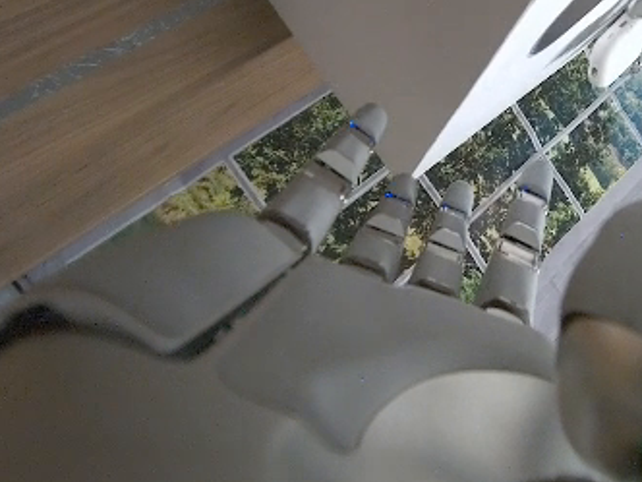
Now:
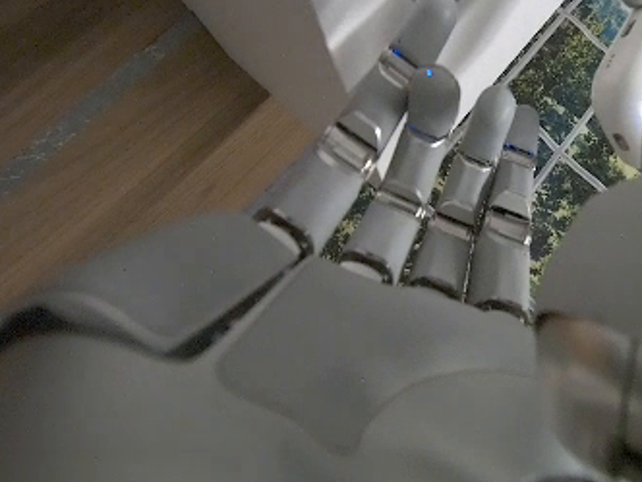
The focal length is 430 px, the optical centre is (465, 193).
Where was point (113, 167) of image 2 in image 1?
[166, 72]
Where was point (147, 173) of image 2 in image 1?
[190, 83]
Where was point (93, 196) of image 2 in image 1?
[141, 94]
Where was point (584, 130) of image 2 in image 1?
[565, 139]
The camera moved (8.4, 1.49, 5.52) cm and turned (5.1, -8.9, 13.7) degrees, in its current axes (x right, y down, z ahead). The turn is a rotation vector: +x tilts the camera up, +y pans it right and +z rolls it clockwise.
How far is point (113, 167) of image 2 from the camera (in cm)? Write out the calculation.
Same point in image 1: (166, 72)
Lens distortion: small, but non-square pixels can throw off triangulation
Depth by eye ≈ 35.8 cm
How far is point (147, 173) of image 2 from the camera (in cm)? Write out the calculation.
Same point in image 1: (190, 83)
Lens distortion: small, but non-square pixels can throw off triangulation
Depth by eye ≈ 39.1 cm
